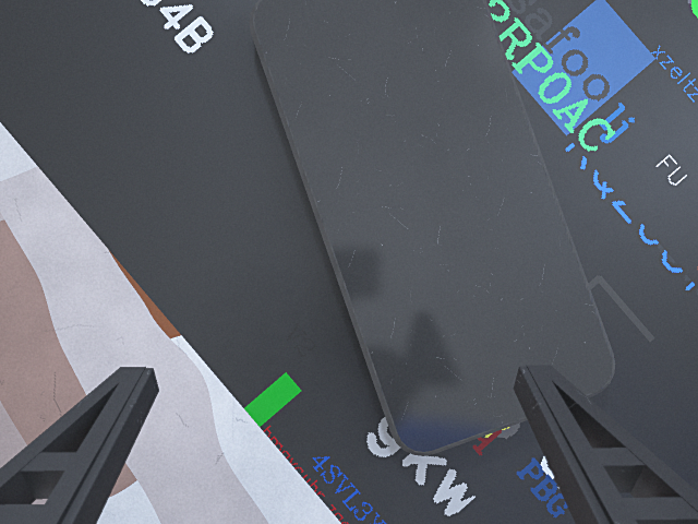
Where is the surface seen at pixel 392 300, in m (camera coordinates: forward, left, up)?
(0.141, -0.014, -0.012)

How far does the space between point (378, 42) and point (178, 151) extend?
7.5 centimetres

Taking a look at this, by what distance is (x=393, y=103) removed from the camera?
5.60 inches

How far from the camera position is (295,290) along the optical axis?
149mm

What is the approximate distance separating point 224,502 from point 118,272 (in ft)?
0.274

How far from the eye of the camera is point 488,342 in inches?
5.55

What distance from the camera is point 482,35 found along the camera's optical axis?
5.64 inches

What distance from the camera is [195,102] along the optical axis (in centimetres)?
15.0

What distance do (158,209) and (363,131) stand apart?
0.072m

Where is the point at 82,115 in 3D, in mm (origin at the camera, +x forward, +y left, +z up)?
(149, 89, 49)

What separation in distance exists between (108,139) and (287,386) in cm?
10.2

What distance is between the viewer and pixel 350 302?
0.141 metres

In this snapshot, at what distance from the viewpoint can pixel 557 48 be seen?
5.99 inches

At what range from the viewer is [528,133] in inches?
5.62

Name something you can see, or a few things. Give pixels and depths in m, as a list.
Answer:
- phone [432, 209]: 0.142 m
